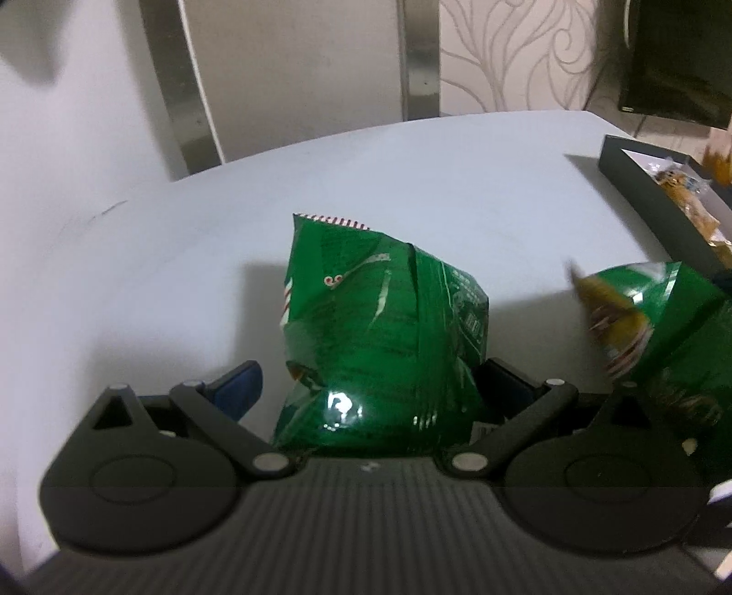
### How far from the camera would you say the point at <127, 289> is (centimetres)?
Roughly 23.4 centimetres.

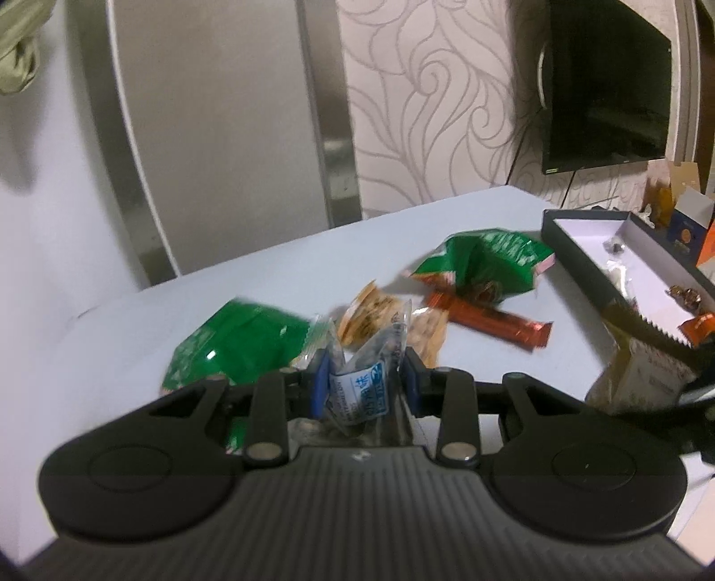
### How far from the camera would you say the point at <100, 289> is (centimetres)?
Roughly 48.1 centimetres.

